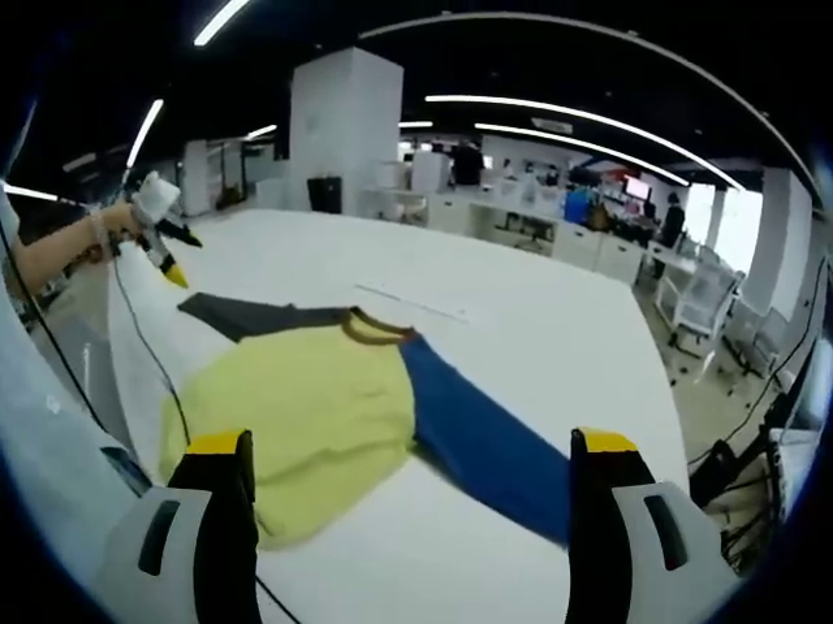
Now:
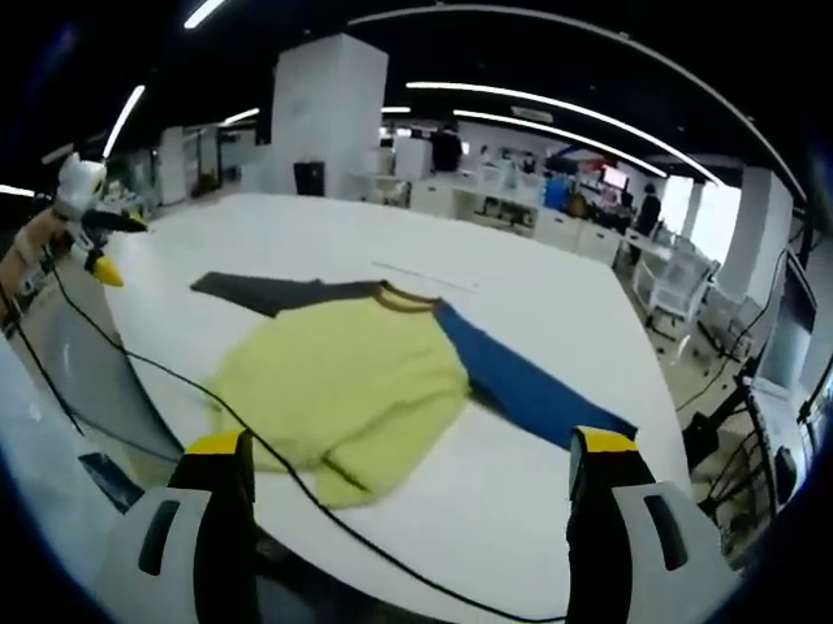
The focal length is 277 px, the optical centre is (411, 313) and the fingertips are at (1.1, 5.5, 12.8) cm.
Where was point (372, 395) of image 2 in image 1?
[304, 438]
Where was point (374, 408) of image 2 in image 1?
[300, 453]
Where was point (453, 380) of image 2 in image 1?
[400, 429]
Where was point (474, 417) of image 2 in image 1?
[413, 474]
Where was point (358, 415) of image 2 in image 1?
[283, 458]
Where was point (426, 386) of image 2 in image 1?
[366, 433]
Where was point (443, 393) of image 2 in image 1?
[384, 443]
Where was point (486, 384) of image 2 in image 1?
[432, 437]
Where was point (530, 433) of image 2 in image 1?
[472, 498]
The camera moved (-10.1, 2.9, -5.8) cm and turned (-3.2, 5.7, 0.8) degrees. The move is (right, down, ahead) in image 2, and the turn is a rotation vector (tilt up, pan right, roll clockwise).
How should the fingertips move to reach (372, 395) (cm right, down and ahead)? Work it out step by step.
Match in image 1: (304, 438)
Lens distortion: too large to triangulate
Depth ~ 33.3 cm
Right of the camera ~ -4.8 cm
Down from the camera ~ 10.3 cm
Offset = (right, down, depth) - fingertips = (-4.8, 10.3, 33.3) - (1.1, 5.5, 12.8) = (-5.9, 4.8, 20.5) cm
Between the fingers? no
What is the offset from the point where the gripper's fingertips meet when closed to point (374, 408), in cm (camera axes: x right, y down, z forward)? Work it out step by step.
Match in image 1: (300, 453)
Lens distortion: too large to triangulate
Depth ~ 31.7 cm
Right of the camera ~ -4.5 cm
Down from the camera ~ 11.5 cm
Offset = (right, down, depth) - fingertips = (-4.5, 11.5, 31.7) - (1.1, 5.5, 12.8) = (-5.6, 6.0, 18.9) cm
Between the fingers? no
